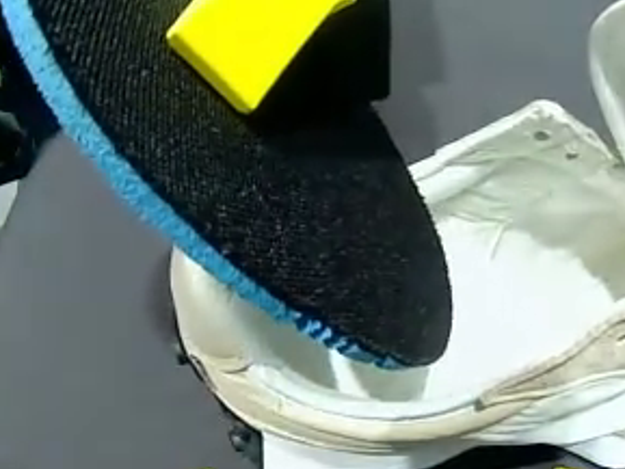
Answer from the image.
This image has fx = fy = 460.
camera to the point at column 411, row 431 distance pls Around 4.3 inches
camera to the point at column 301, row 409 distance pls Around 4.5 inches
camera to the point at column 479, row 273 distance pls Around 6.8 inches
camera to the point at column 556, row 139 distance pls Around 4.9 inches
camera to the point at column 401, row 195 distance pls Around 4.7 inches
